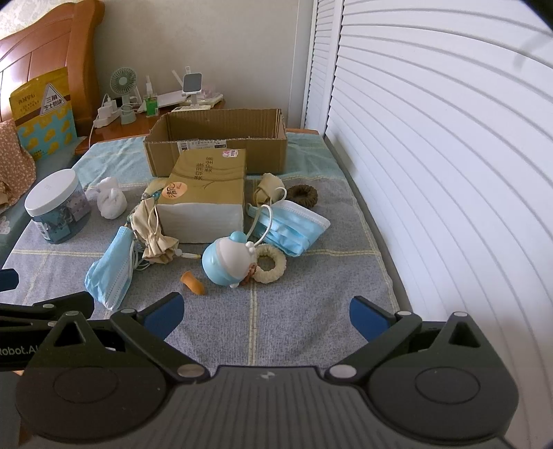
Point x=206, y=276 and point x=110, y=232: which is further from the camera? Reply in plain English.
Of the two, point x=206, y=276 and point x=110, y=232, the farther is point x=110, y=232.
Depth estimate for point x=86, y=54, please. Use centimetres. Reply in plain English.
Along the camera's viewing axis, point x=86, y=54 is 58.6 cm out.
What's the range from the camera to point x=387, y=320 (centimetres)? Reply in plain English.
The camera is separated from point x=387, y=320 by 9.0 cm.
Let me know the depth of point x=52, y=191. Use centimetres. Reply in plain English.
Seen from the camera, point x=52, y=191 lies at a depth of 26.0 cm.
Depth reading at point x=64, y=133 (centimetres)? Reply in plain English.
Relative to the camera, point x=64, y=133 sits at a depth of 68.0 cm.
